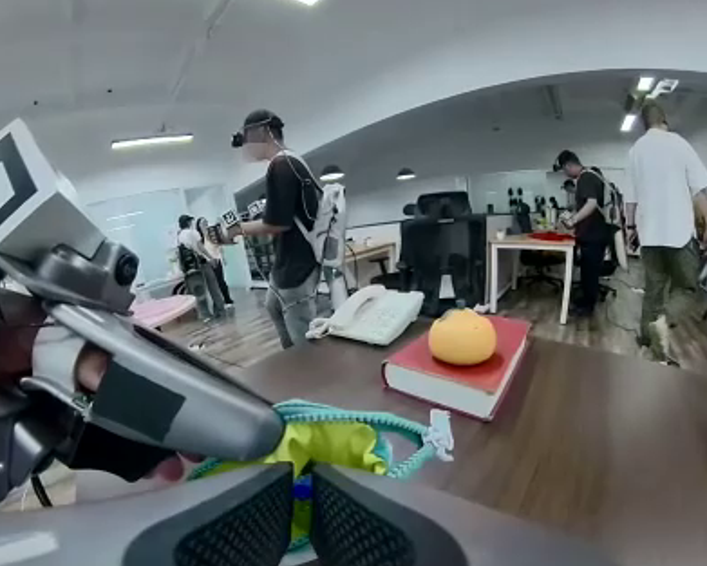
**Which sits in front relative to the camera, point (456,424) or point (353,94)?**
Point (456,424).

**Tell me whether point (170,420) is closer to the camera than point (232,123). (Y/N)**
Y.

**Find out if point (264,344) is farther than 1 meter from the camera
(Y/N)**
Y.

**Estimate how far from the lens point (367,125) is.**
About 3.07 meters.

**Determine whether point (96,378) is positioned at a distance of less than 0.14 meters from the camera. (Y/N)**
Y.

